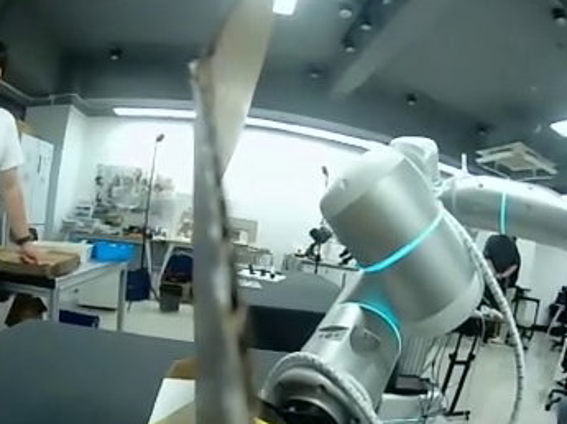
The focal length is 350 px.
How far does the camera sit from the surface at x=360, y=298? 36.1 cm.
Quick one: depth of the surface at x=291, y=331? 115.4 cm.
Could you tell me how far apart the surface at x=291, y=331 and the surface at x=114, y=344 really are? 69.1 cm.
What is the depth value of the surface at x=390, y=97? 484.1 cm.
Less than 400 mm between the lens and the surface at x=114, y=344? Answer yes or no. No.
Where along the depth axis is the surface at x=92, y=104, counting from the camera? 426.5 cm.
